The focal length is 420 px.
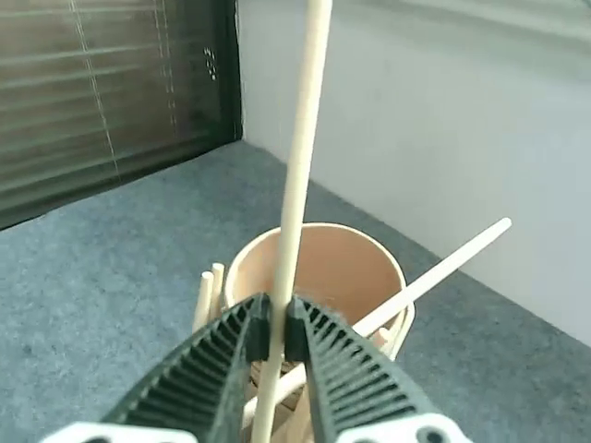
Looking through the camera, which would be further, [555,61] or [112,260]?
[112,260]

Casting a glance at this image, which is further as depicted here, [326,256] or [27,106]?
[27,106]

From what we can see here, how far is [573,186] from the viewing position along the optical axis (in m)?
0.32

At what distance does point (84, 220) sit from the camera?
0.48 metres

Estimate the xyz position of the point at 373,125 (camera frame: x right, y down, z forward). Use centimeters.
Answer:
(7.1, -10.3, 44.2)

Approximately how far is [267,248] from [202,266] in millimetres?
255

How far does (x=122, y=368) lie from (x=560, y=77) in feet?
1.30

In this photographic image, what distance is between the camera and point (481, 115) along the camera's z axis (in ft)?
1.15

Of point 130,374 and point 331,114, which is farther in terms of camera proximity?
point 331,114

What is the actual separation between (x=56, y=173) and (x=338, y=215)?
1.105 ft

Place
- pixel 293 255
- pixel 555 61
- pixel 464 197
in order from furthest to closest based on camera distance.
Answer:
1. pixel 464 197
2. pixel 555 61
3. pixel 293 255

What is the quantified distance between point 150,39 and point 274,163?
0.710 ft

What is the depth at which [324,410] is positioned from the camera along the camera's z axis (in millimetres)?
83

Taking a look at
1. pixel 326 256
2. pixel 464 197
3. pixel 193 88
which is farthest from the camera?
pixel 193 88

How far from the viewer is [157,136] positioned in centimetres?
56.0

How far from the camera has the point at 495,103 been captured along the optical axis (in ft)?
1.11

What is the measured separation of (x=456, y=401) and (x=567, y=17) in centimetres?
28.0

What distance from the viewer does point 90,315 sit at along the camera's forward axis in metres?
0.38

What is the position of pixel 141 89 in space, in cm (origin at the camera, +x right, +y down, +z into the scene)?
(-20.3, -16.3, 51.6)

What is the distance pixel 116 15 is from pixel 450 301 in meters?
0.46

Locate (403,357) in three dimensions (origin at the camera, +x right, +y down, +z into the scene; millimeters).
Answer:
(82, 115, 353)

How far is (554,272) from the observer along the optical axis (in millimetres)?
363

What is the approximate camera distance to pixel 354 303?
0.21 meters
